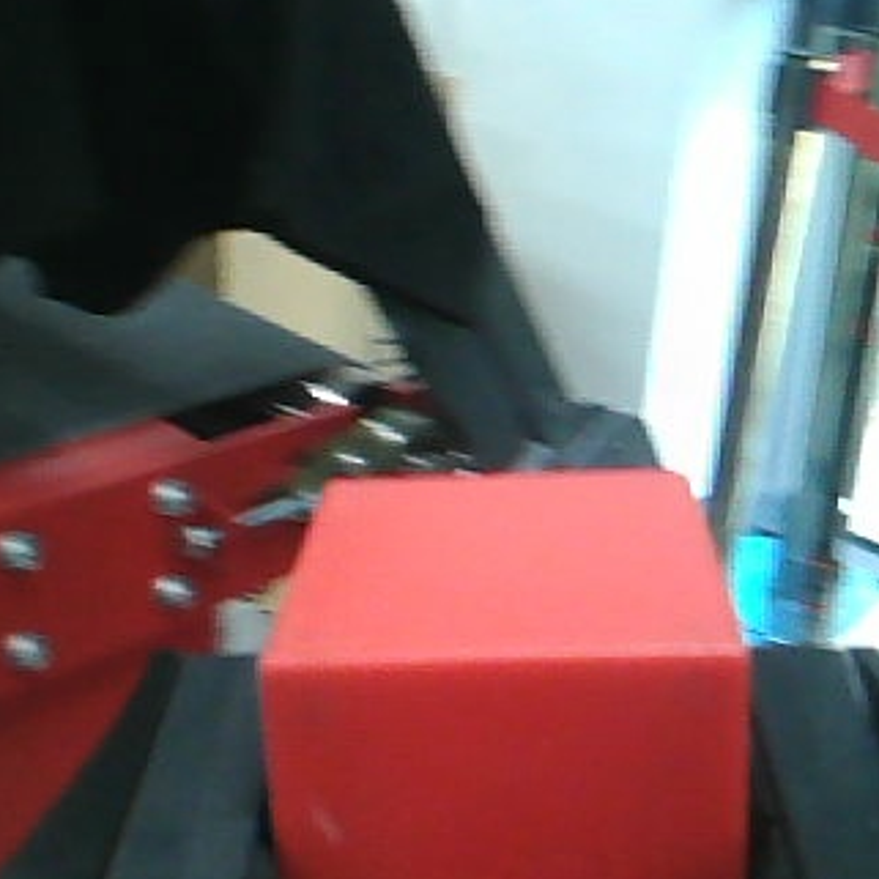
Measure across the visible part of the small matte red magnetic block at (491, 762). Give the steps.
Physical span ~ 3.2 cm
Endpoints: (265, 767), (750, 758)
Span in pixels = sqrt((750 - 265)**2 + (767 - 758)**2) = 485 px
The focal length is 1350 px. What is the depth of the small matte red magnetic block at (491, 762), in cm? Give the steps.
Distance = focal length * physical span / span in pixels = 1350 * 3.2 / 485 = 8.9 cm
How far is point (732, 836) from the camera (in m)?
0.097
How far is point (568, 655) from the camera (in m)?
0.087
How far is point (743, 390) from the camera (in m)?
1.325
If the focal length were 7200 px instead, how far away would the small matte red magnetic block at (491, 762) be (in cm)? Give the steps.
Distance = focal length * physical span / span in pixels = 7200 * 3.2 / 485 = 47.5 cm
